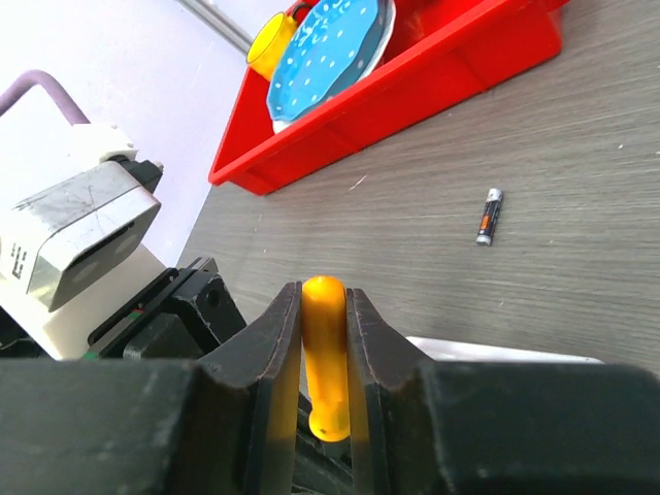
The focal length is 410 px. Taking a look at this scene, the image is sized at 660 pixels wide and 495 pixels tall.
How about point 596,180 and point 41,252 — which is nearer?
point 41,252

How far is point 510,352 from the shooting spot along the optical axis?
22.6 centimetres

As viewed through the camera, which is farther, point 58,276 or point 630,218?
point 630,218

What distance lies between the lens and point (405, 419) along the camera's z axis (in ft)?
0.134

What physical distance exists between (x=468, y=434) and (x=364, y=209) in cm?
37.5

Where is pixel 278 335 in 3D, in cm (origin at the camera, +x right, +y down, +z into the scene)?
(-1.2, 2.1, 9.6)

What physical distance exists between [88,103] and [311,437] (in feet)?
2.354

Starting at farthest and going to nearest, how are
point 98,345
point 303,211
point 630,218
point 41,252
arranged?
point 303,211 → point 630,218 → point 98,345 → point 41,252

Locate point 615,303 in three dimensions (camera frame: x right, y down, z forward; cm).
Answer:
(15.2, 3.0, 21.4)

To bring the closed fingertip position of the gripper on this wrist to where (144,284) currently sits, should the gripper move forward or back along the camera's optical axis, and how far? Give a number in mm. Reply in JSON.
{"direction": "forward", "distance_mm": 31}

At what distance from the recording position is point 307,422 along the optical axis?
0.175 meters

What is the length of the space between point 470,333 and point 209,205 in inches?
22.36

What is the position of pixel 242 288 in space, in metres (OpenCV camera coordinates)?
(-0.113, 0.052, 0.514)

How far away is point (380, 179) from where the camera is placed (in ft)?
1.319

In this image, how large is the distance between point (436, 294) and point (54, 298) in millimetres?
237

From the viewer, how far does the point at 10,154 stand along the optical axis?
616mm

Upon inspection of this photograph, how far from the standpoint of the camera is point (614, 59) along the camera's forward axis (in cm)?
27.1

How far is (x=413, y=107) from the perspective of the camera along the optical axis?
367 millimetres

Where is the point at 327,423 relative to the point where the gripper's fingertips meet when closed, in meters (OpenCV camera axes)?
(0.001, 0.049, 0.004)

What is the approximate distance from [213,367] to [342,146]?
38.4 centimetres

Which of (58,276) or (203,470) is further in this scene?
(58,276)

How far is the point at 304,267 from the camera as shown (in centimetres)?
43.3

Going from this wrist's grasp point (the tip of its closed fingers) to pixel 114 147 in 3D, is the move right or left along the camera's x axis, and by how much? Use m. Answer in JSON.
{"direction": "left", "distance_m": 0.075}

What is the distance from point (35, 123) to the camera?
0.632 metres

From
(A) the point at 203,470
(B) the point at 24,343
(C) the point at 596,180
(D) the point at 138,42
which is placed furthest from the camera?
(D) the point at 138,42

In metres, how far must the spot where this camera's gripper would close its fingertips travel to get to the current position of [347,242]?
0.252

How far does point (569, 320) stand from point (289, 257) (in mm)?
302
